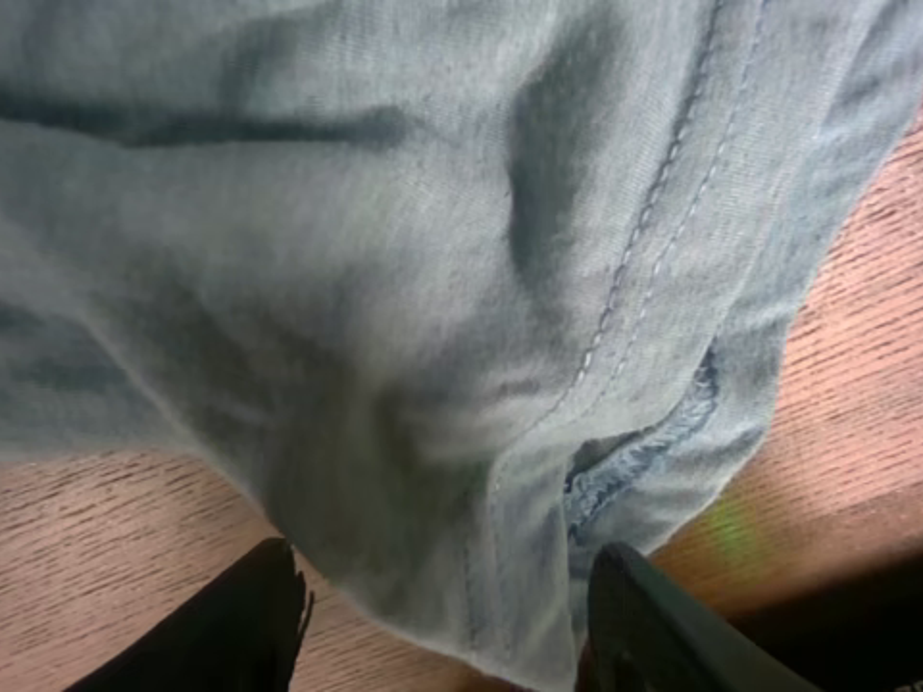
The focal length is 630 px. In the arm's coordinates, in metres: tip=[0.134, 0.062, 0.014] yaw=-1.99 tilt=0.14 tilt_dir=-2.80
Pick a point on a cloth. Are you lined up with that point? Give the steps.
Cloth: at (381, 248)
Where the gripper would land: (436, 530)
Gap right in the picture ≈ -0.007 m
Gap up in the picture ≈ 0.046 m
Picture right, in the arm's axes = (cos(yaw), sin(yaw)) = (cos(-1.99), sin(-1.99)) = (-0.407, -0.913)
Picture up, in the arm's axes = (-sin(yaw), cos(yaw)) = (0.913, -0.407)
Move = gap right · picture right + gap up · picture up = -0.007 · (-0.407, -0.913) + 0.046 · (0.913, -0.407) = (0.045, -0.012) m
Goal = tip + move = (0.134, 0.062) + (0.045, -0.012) = (0.179, 0.050) m
Distance to move = √(0.045² + (-0.012)²) = 0.047 m
Lined up (within 0.02 m)? 0.047 ≥ 0.02, so no
